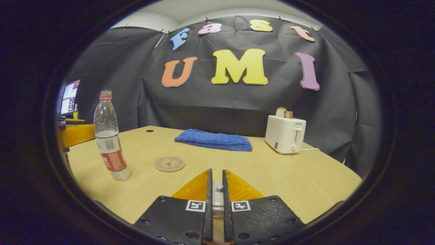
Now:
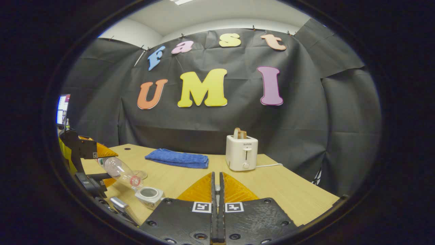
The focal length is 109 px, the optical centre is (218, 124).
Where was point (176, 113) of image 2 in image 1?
[209, 90]
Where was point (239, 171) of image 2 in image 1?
[286, 154]
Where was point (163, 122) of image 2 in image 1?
[194, 100]
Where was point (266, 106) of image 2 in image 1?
[305, 89]
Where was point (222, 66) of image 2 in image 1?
[258, 47]
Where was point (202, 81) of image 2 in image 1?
[238, 58]
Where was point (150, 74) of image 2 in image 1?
[175, 53]
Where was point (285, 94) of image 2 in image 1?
[320, 81]
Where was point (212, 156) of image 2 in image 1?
[250, 138]
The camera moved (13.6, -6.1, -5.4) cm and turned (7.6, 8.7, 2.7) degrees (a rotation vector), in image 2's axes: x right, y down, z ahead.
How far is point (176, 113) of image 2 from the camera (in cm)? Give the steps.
In image 1: (209, 90)
Lens distortion: too large to triangulate
Depth ≈ 71.8 cm
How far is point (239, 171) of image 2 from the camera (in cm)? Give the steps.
In image 1: (286, 154)
Lens distortion: too large to triangulate
Depth ≈ 45.4 cm
